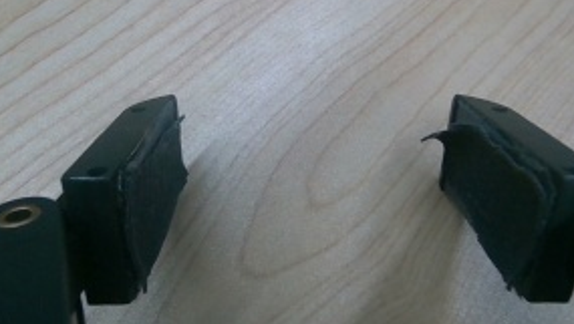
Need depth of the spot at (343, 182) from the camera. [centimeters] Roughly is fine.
11 centimeters
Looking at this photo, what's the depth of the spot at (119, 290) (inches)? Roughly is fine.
3 inches
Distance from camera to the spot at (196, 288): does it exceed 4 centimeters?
yes
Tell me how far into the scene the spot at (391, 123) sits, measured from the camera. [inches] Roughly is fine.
5 inches
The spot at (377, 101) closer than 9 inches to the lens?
yes
